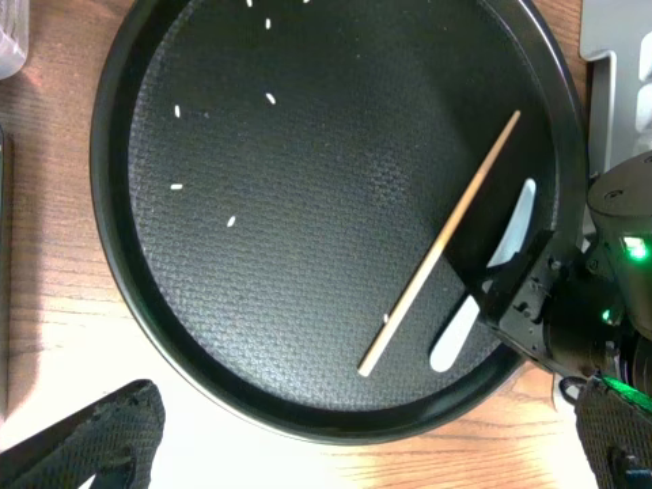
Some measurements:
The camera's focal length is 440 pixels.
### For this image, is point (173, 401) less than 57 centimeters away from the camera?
yep

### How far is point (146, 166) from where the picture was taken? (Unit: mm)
263 millimeters

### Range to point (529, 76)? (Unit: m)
0.347 meters

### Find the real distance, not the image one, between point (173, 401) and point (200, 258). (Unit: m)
0.088 meters

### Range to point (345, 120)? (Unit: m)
0.300 meters

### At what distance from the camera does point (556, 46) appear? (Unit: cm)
33.4 centimeters

